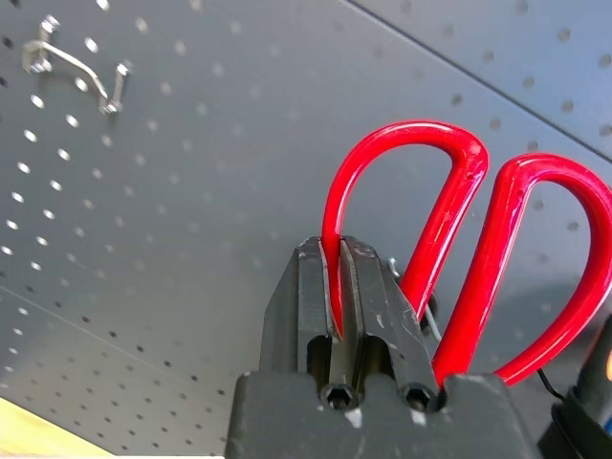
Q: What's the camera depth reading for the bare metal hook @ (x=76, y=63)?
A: It's 0.224 m away.
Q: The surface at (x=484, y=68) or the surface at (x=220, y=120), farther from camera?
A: The surface at (x=220, y=120) sits farther back.
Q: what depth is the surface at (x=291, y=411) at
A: Approximately 0.057 m.
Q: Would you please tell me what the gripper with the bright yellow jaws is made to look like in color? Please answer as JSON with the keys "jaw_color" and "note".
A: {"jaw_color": "black", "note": "The gripper's jaws are black or dark grey, not bright yellow."}
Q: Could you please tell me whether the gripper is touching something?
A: Yes, the gripper's jaws are closed around part of a looped handle.
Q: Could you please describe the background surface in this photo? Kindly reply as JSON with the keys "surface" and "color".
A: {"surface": "pegboard panel with rows of holes", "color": "grey"}
